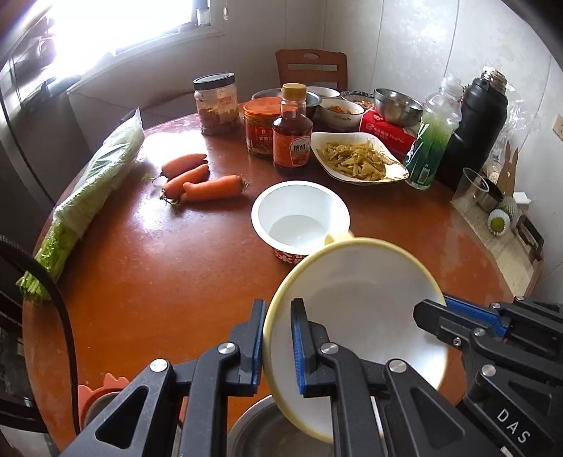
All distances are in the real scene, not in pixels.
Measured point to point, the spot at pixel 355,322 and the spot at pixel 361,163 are 12.6 inches apart.
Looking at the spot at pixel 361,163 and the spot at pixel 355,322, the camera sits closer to the spot at pixel 355,322.
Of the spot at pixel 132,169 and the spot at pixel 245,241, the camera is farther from the spot at pixel 132,169.
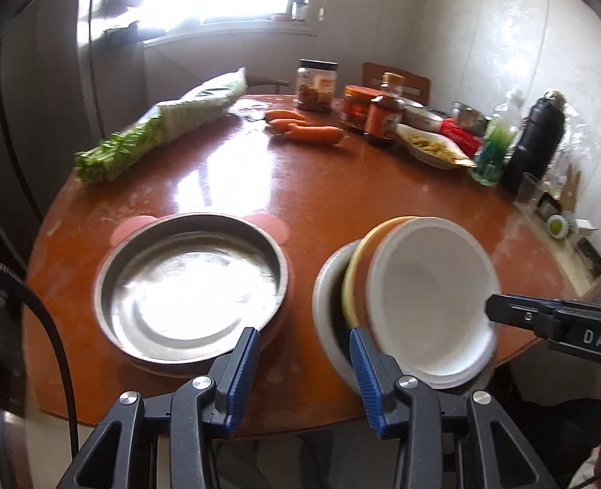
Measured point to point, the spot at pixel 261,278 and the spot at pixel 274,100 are 25.6 inches apart.
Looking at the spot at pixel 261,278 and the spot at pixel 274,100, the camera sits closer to the spot at pixel 261,278.
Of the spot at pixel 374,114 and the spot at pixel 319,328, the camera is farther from the spot at pixel 374,114.
